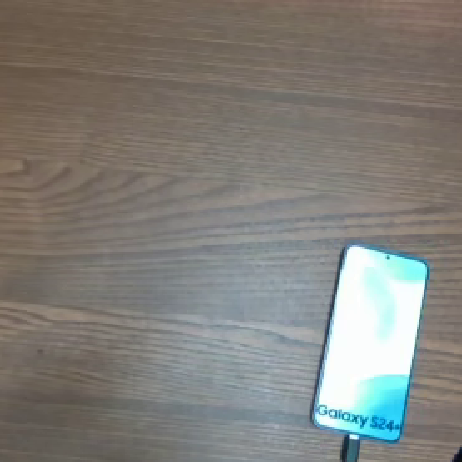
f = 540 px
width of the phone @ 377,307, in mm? 74 mm
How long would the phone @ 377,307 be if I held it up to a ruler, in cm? 15.6 cm
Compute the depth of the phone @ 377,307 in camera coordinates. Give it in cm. 45.6 cm
